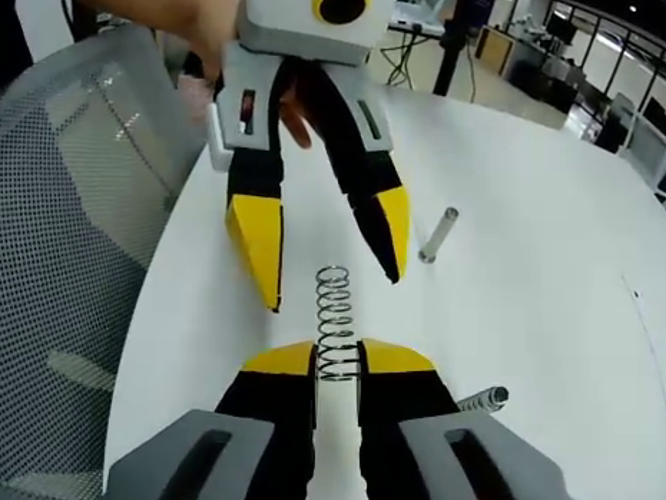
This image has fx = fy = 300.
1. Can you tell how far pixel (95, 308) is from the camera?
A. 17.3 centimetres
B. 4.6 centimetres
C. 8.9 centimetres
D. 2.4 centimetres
A.
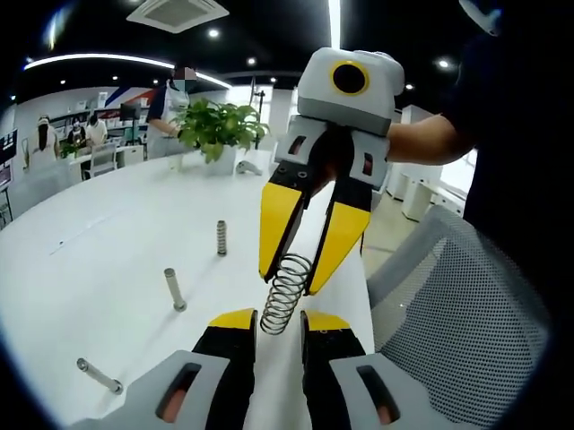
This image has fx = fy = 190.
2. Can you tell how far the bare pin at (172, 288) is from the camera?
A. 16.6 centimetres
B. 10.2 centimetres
A.
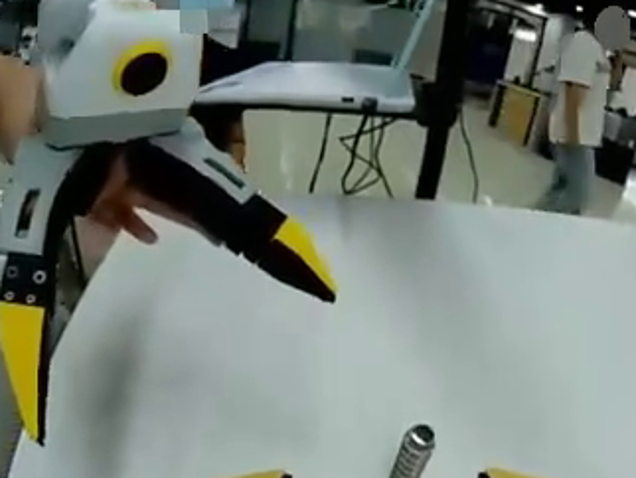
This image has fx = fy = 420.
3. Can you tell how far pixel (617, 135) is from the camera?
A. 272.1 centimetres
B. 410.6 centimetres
B.
